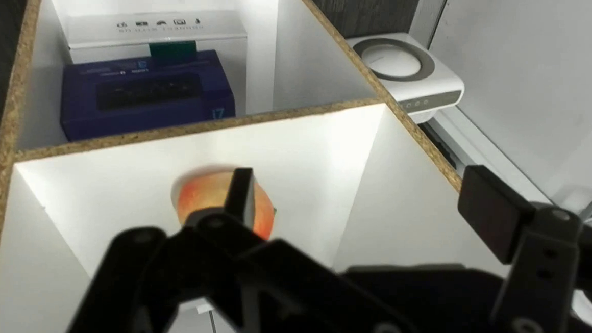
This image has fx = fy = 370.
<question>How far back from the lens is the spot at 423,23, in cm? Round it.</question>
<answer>134 cm</answer>
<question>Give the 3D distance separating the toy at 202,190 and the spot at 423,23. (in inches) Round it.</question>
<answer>51 in</answer>
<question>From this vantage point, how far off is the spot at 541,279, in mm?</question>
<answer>82 mm</answer>
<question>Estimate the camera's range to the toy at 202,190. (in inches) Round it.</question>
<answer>11 in</answer>
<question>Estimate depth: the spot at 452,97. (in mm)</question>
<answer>1169 mm</answer>
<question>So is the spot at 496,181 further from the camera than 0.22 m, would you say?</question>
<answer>no</answer>
